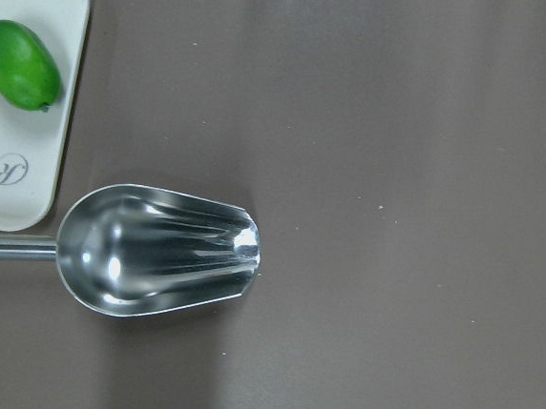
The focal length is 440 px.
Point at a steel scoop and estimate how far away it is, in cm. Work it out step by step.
Pixel: (138, 250)
Edges: (116, 185), (116, 316)
Apparent size = 316 - 185 = 131 px
Real size ≈ 9.7 cm
Distance = focal length · real size / apparent size = 440 · 9.7 / 131 = 32.6 cm
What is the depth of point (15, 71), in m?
0.318
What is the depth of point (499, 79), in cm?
36.2
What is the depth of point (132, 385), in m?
0.367
